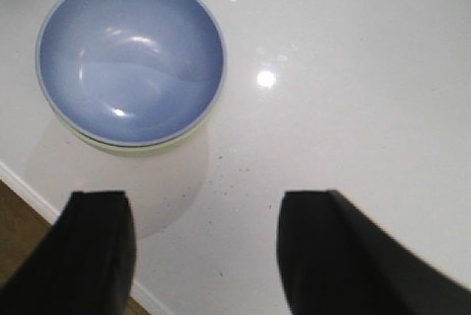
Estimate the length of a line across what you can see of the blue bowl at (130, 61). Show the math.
Real size ~ 13.3 cm
Edges: (36, 60), (224, 60)
Apparent size = 224 - 36 = 188 px
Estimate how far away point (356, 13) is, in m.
0.472
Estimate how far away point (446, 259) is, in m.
0.361
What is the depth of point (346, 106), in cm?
42.1
